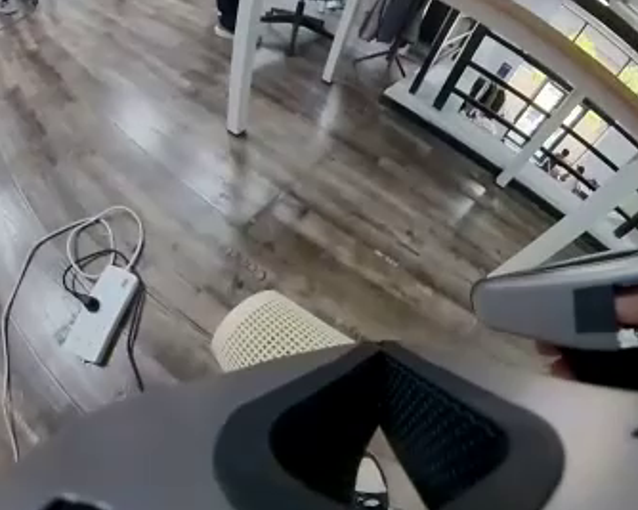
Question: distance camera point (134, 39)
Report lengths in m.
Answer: 1.184 metres.

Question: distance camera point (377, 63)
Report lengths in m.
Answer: 1.677 metres.

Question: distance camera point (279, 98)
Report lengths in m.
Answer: 1.193 metres.

